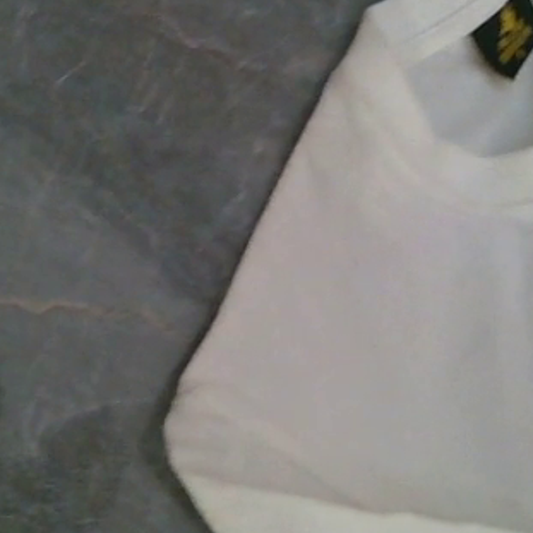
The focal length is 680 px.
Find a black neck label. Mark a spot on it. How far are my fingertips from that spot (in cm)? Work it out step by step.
Where the fingertips would meet: pixel (212, 518), depth ≈ 9.4 cm
Black neck label: pixel (509, 33), depth ≈ 31.8 cm
Forward = object depth - fingertip depth = 31.8 - 9.4 = 22.4 cm
Right of the fingertips ≈ 14.4 cm
Down from the fingertips ≈ -14.7 cm
Total distance = √(forward² + right² + down²) = √(22.4² + 14.4² + (-14.7)²) = 30.4 cm
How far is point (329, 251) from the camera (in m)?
0.271
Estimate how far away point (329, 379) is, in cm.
26.2
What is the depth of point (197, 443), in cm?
24.0
